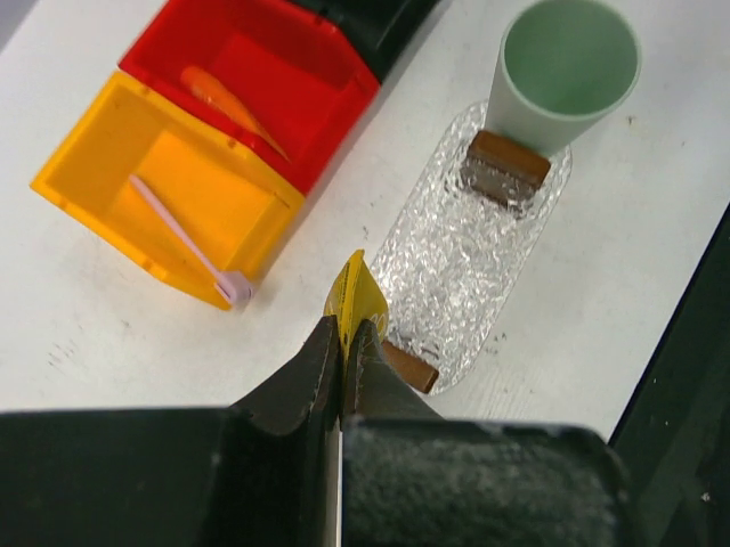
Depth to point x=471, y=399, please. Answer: It's about 0.381 m away.
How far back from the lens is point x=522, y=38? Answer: About 0.310 m.
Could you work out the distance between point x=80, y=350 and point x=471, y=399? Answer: Approximately 0.358 m.
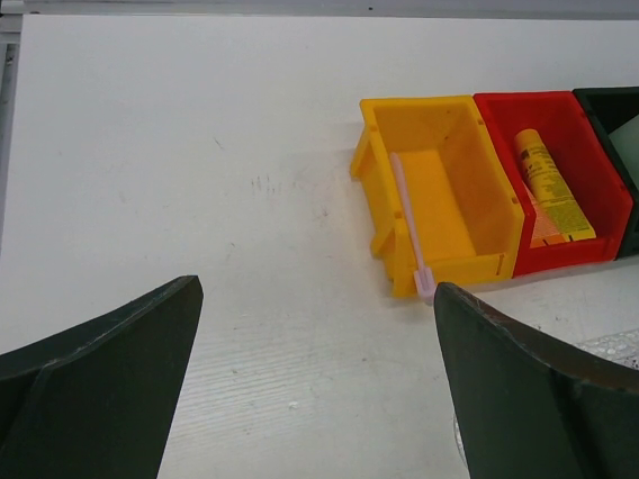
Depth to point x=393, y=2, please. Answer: It's about 0.609 m away.
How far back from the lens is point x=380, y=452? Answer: About 0.355 m.
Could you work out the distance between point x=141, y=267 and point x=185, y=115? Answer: Approximately 0.173 m.
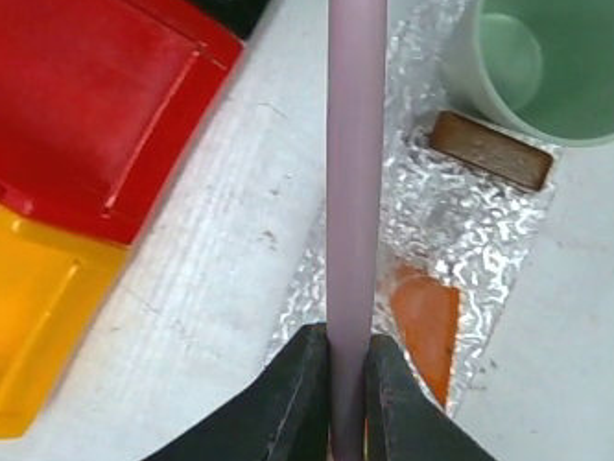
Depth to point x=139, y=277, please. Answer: It's about 0.418 m away.
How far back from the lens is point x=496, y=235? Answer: About 0.413 m.
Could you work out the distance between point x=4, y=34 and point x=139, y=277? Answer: Approximately 0.146 m.
